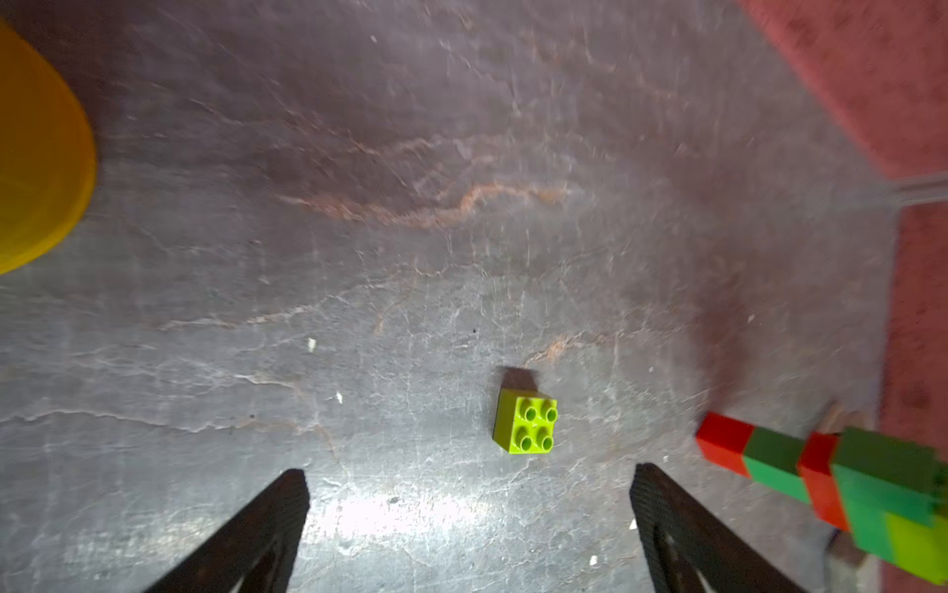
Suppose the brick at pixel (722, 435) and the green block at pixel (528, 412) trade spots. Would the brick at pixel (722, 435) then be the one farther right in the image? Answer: No
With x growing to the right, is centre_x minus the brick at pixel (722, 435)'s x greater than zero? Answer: No
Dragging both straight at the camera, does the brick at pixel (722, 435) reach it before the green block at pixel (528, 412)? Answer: No
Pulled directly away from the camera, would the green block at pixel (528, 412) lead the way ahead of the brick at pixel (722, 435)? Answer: No
